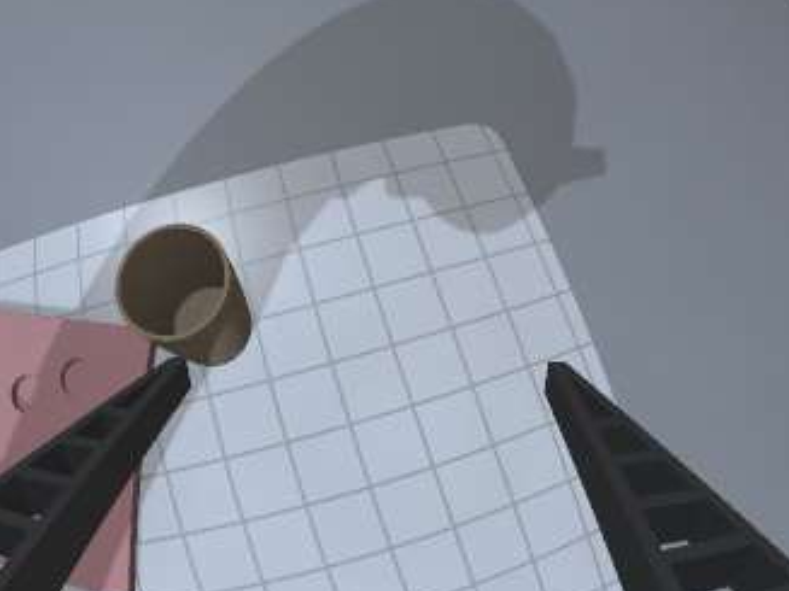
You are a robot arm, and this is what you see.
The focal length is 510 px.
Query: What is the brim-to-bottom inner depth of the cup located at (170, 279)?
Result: About 6 cm.
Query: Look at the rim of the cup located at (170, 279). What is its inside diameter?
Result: About 4 cm.
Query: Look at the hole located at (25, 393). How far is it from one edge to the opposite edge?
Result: About 2 cm.
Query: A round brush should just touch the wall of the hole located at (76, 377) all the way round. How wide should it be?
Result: About 2 cm.
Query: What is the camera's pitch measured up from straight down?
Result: About 20 degrees.
